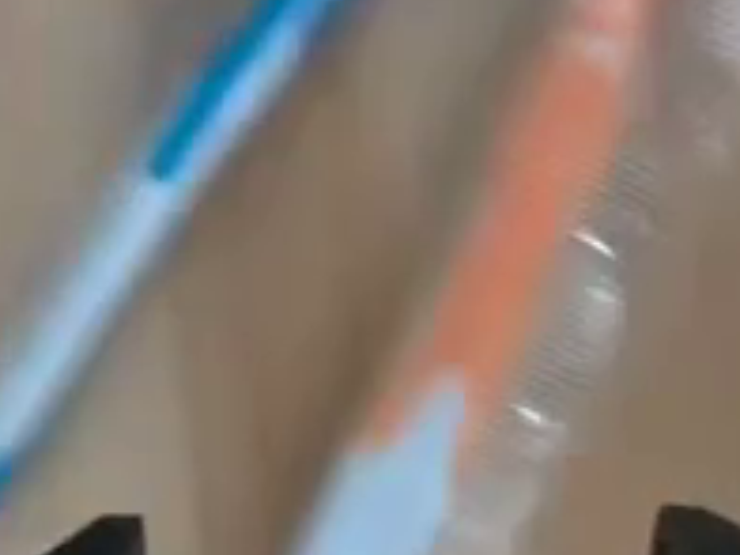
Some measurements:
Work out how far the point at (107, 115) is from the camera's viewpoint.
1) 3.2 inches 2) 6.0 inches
2

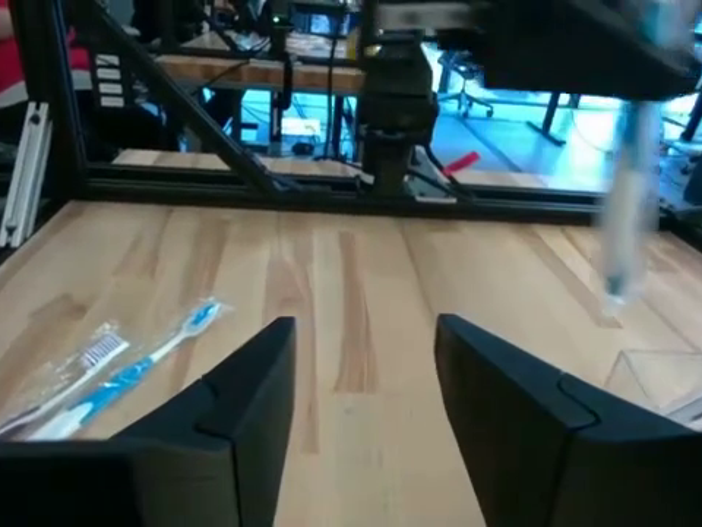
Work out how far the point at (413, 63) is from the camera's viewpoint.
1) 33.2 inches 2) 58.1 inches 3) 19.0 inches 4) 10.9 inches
3

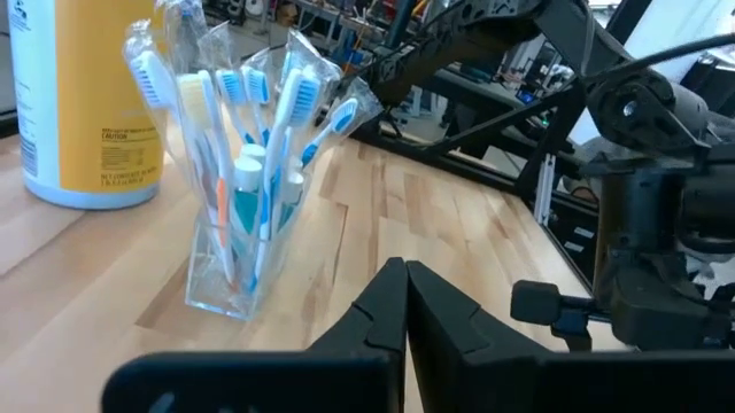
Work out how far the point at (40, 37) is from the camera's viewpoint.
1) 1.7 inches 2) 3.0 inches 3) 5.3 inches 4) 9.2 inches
4

